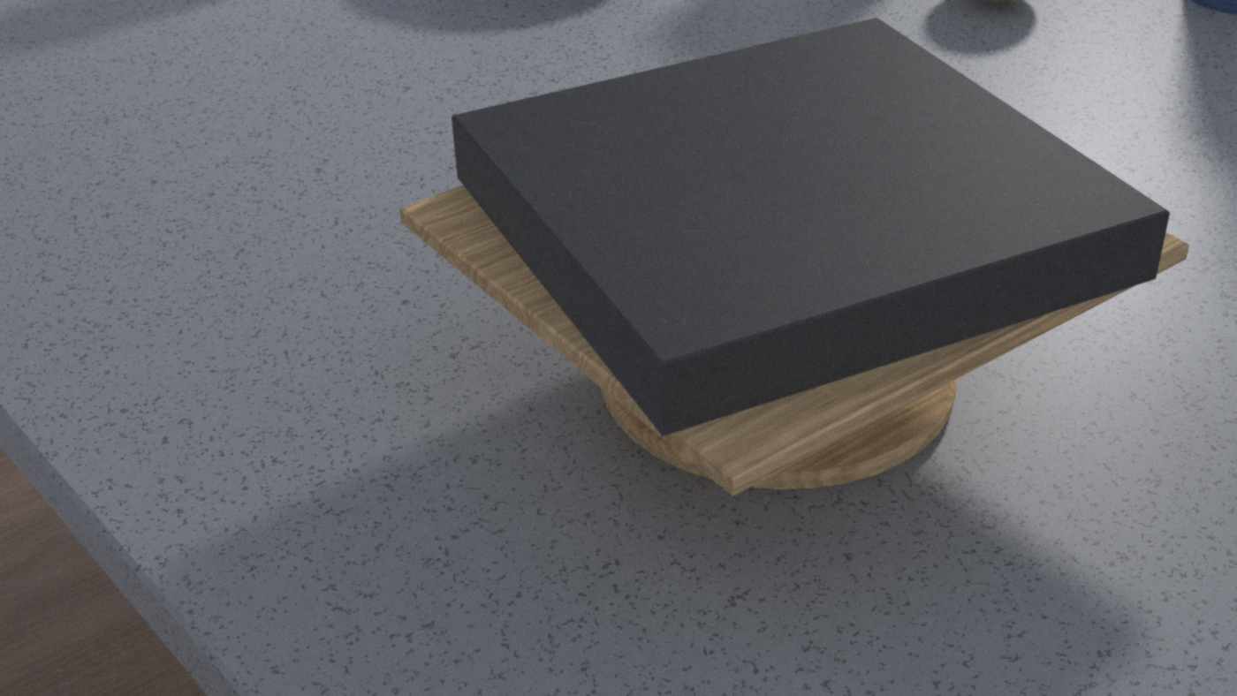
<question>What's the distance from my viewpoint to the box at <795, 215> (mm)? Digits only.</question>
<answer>517</answer>
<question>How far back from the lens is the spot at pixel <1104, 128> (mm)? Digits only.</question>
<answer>765</answer>
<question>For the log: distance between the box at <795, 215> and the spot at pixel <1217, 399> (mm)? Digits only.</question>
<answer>193</answer>
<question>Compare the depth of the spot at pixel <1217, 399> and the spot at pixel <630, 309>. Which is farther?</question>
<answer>spot at pixel <1217, 399></answer>
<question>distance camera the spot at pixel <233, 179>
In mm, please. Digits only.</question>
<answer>744</answer>
